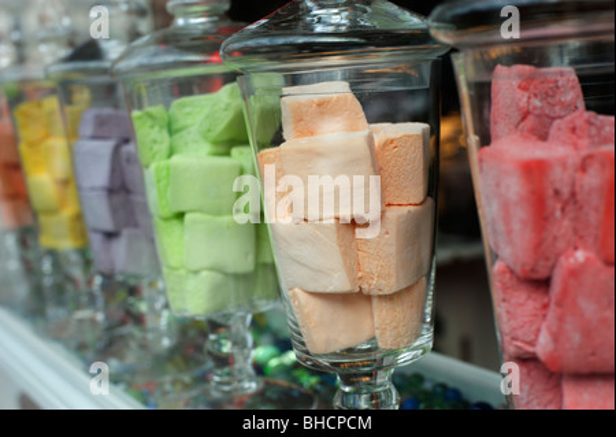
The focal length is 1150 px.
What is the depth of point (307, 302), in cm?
54.7
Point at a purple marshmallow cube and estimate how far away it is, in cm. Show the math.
Position in the image: (106, 123)
Edges: (80, 122), (132, 125)
Span in pixels = √((132 - 80)² + (125 - 122)²) = 52 px
True span ≈ 3.7 cm
Depth = focal length × true span / span in pixels = 1150 × 3.7 / 52 = 81.8 cm
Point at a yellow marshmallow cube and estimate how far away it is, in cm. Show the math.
Position in the image: (62, 230)
Edges: (40, 228), (86, 236)
Span in pixels = √((86 - 40)² + (236 - 228)²) = 47 px
True span ≈ 3.9 cm
Depth = focal length × true span / span in pixels = 1150 × 3.9 / 47 = 95.4 cm
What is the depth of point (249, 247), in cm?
67.6
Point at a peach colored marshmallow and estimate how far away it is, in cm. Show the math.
Position in the image: (397, 250)
Edges: (367, 293), (431, 199)
Span in pixels = √((431 - 367)² + (293 - 199)²) = 114 px
True span ≈ 5.3 cm
Depth = focal length × true span / span in pixels = 1150 × 5.3 / 114 = 53.5 cm
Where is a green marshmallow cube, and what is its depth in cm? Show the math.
Position in the image: (206, 292)
Edges: (167, 291), (251, 293)
Span in pixels = √((251 - 167)² + (293 - 291)²) = 84 px
True span ≈ 5.0 cm
Depth = focal length × true span / span in pixels = 1150 × 5.0 / 84 = 68.5 cm
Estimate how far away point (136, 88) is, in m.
0.71
